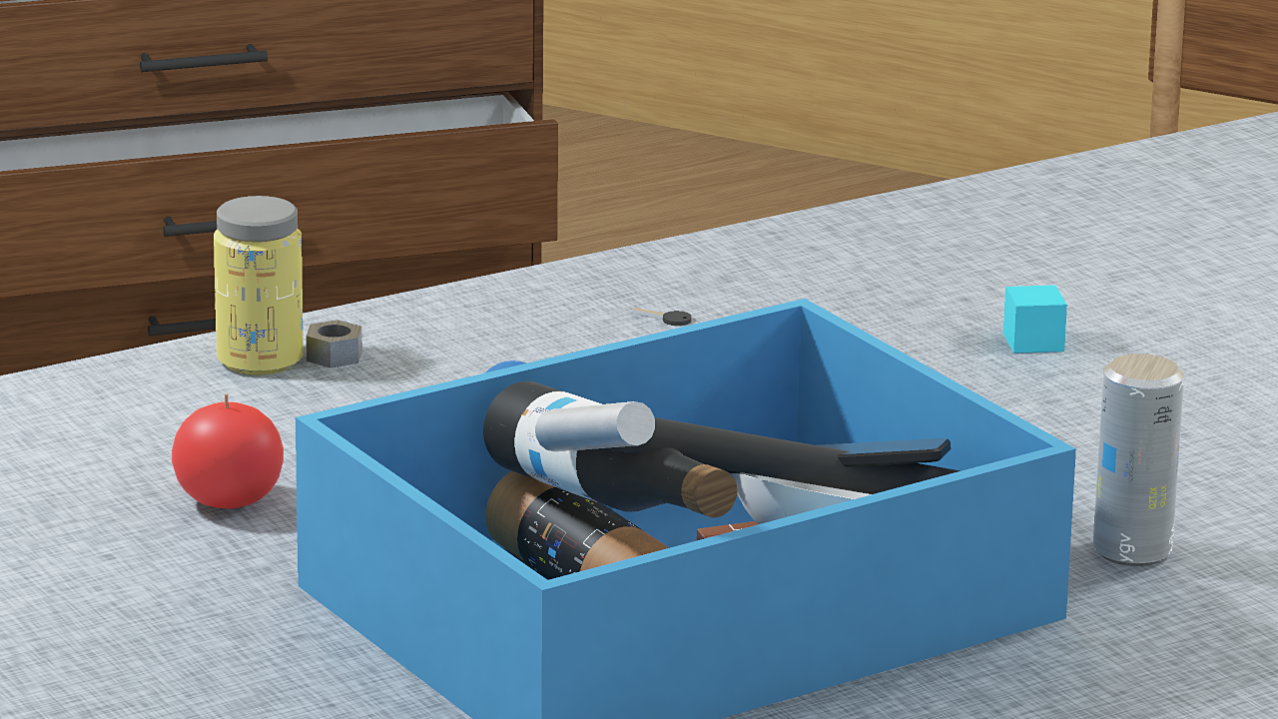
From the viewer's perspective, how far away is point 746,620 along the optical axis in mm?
2680

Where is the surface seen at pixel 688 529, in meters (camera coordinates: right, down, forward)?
(0.033, 0.114, 2.943)

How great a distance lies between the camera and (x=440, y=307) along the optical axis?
3.31 metres

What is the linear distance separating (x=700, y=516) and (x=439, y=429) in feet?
0.67

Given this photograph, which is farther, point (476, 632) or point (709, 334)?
point (709, 334)

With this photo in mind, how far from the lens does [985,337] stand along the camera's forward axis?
327.5cm

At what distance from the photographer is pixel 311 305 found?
4.56m

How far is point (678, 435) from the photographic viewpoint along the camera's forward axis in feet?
8.97

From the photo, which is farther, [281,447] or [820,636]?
[281,447]

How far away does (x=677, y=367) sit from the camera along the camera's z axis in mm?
2963

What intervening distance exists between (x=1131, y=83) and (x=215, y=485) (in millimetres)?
3053

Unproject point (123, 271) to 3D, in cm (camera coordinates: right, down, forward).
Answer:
(-51.6, -8.8, 438.2)

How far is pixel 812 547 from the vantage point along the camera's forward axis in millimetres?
2690

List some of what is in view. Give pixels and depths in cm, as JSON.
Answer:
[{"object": "jar", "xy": [258, 285], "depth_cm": 315.3}, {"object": "can", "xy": [1138, 459], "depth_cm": 287.4}]

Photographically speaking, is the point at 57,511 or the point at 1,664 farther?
the point at 57,511

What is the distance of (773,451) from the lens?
2765 mm

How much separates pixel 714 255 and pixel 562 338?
21.0cm

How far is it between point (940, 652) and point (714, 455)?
0.19m
